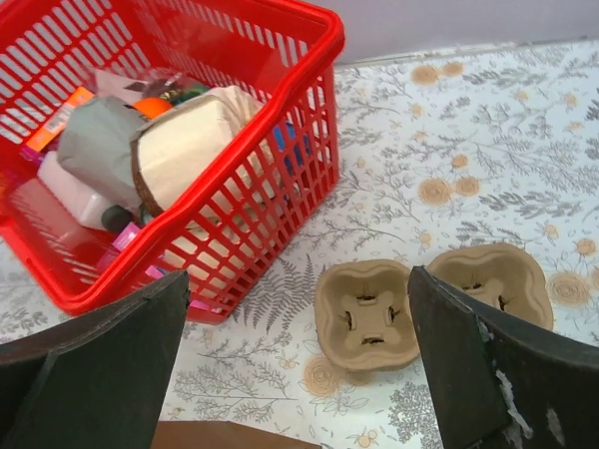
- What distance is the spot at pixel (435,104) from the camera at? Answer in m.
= 0.559
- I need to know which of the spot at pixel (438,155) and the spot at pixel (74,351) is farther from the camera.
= spot at pixel (438,155)
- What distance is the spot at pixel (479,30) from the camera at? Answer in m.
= 0.575
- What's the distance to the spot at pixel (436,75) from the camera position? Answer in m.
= 0.581
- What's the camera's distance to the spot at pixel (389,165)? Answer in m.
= 0.534
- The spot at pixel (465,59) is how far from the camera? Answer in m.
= 0.581
